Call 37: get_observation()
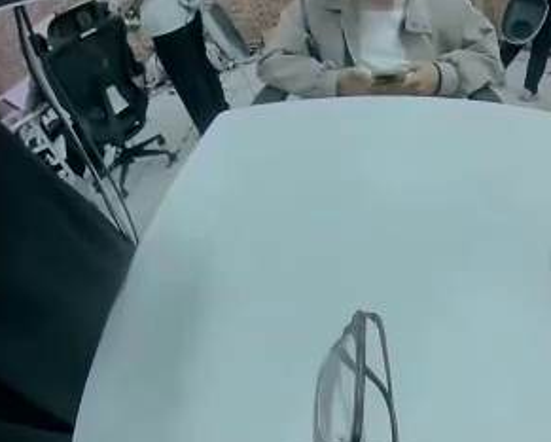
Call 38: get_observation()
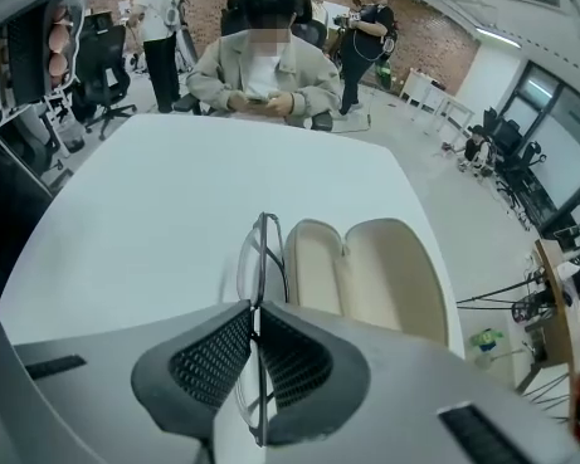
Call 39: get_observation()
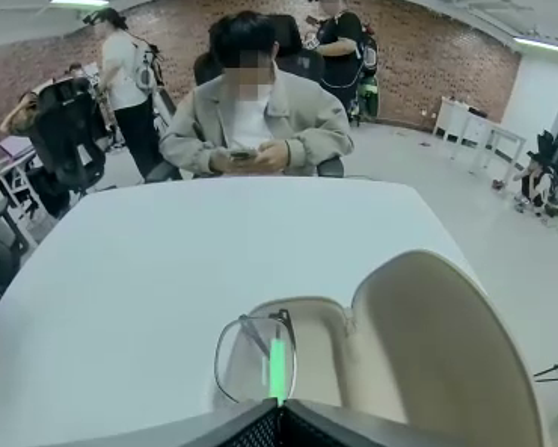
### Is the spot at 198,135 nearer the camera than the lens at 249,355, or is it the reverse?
lens at 249,355

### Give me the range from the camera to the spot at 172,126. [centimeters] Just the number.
85

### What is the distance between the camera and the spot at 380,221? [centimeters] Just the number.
29

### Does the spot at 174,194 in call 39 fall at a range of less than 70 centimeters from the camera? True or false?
True.

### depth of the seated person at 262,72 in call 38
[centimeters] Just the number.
64

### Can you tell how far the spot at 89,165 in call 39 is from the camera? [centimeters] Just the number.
191

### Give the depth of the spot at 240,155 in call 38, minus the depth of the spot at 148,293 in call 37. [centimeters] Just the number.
7

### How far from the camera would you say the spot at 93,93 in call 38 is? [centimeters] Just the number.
102

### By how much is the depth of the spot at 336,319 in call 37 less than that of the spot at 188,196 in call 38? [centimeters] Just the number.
6

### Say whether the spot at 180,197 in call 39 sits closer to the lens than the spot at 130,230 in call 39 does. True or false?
False.

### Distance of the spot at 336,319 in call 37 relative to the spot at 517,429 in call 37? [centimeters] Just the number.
12

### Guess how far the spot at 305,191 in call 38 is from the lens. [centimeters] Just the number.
28

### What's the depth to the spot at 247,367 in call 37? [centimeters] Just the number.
16

